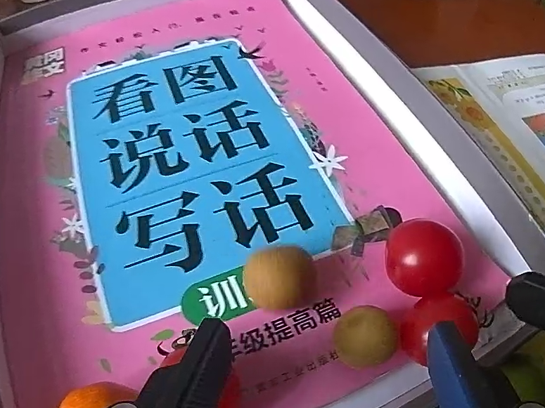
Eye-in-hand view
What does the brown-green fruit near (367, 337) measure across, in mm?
Best guess: 23 millimetres.
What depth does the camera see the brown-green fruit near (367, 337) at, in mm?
Depth: 146 millimetres.
